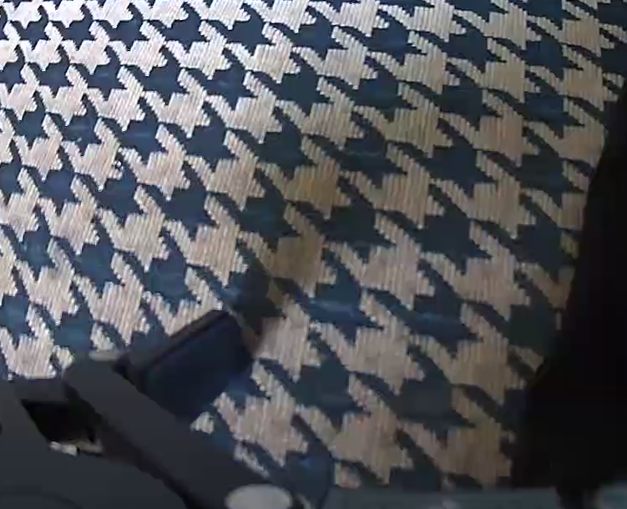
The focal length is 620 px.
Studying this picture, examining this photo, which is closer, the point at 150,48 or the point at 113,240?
the point at 113,240

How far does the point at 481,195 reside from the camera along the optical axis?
0.163 meters

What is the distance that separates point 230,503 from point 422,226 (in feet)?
0.364

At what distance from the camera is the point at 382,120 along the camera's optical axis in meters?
0.178

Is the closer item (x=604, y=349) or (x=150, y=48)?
(x=604, y=349)

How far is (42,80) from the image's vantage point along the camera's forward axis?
8.43 inches

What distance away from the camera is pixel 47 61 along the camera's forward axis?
21.8 centimetres

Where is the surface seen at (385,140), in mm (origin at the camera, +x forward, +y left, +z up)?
(175, -20, 32)

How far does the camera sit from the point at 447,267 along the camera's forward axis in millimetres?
157

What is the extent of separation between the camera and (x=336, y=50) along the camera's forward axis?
19.2 cm

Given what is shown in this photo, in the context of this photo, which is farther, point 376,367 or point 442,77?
point 442,77

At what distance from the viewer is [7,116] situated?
0.690 feet

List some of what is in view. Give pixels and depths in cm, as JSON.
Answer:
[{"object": "blue-and-beige houndstooth mat", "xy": [179, 98], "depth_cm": 19.7}]

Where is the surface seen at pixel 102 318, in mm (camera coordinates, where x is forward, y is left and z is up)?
(170, 61, -19)

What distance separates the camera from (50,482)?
0.214ft

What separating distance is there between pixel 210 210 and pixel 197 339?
0.059 metres

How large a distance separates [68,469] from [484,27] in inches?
6.95

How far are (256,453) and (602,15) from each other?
6.80 inches
